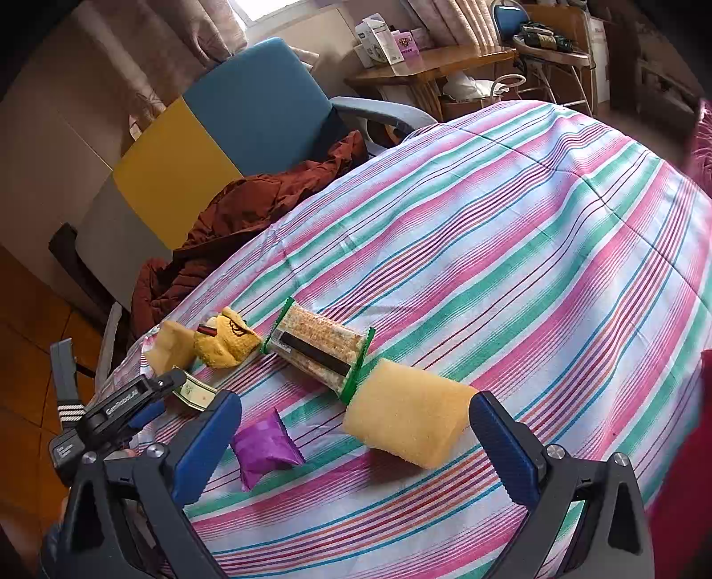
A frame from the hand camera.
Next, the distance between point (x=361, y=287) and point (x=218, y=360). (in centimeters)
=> 16.3 cm
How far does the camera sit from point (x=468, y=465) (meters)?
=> 0.146 m
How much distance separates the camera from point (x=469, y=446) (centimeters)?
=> 15.2 cm
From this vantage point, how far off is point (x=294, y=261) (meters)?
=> 0.326 m
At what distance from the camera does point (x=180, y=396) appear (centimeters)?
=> 25.2 cm
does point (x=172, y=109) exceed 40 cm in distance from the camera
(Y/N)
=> Y
